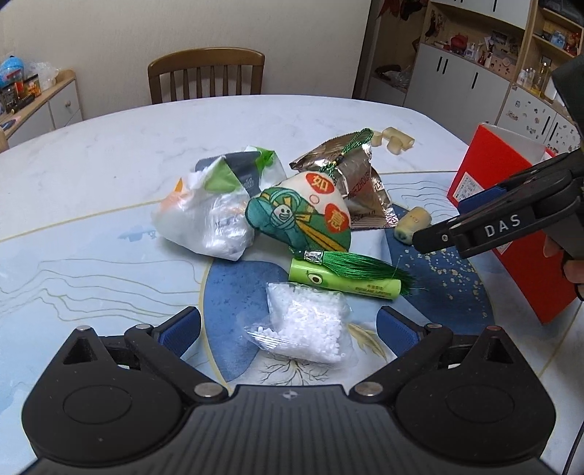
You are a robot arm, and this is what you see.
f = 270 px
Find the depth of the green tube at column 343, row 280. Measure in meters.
0.183
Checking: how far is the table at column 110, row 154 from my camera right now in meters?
0.295
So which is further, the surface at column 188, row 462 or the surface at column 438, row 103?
surface at column 438, row 103
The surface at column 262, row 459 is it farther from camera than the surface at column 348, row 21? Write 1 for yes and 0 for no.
0
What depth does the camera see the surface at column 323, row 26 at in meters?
0.913
